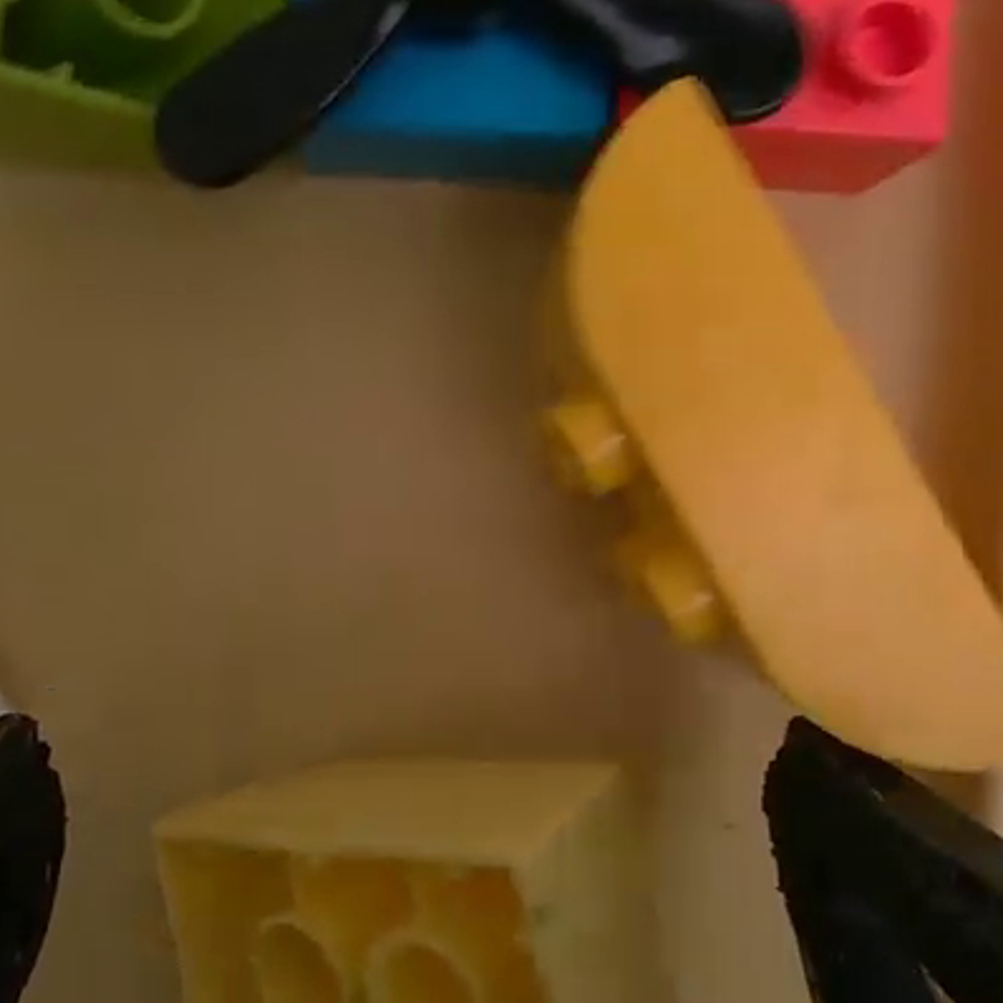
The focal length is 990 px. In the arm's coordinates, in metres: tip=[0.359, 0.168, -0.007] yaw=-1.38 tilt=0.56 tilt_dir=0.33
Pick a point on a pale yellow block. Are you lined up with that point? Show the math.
Pale yellow block: pixel (381, 885)
Where the gripper would land: (406, 769)
Offset right in the picture ≈ -0.002 m
Offset up in the picture ≈ -0.009 m
Picture right, in the arm's axes = (cos(yaw), sin(yaw)) = (cos(-1.38), sin(-1.38)) = (0.190, -0.982)
Picture up, in the arm's axes = (-sin(yaw), cos(yaw)) = (0.982, 0.190)
Move = offset right × picture right + offset up × picture up = -0.002 × (0.190, -0.982) + (-0.009) × (0.982, 0.190) = (-0.009, 0.000) m
New position = tip + move = (0.359, 0.168) + (-0.009, 0.000) = (0.350, 0.168) m
Distance to move = √((-0.009)² + 0.000²) = 0.009 m
Lined up (within 0.02 m)? 0.009 < 0.02, so yes
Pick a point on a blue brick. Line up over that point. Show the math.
Blue brick: pixel (492, 104)
Where the gripper would land: (406, 769)
Offset right in the picture ≈ 0.010 m
Offset up in the picture ≈ 0.065 m
Picture right, in the arm's axes = (cos(yaw), sin(yaw)) = (cos(-1.38), sin(-1.38)) = (0.190, -0.982)
Picture up, in the arm's axes = (-sin(yaw), cos(yaw)) = (0.982, 0.190)
Move = offset right × picture right + offset up × picture up = 0.010 × (0.190, -0.982) + 0.065 × (0.982, 0.190) = (0.066, 0.003) m
New position = tip + move = (0.359, 0.168) + (0.066, 0.003) = (0.425, 0.171) m
Distance to move = √(0.066² + 0.003²) = 0.066 m
Lined up to begin with (within 0.02 m)? 0.066 ≥ 0.02, so no
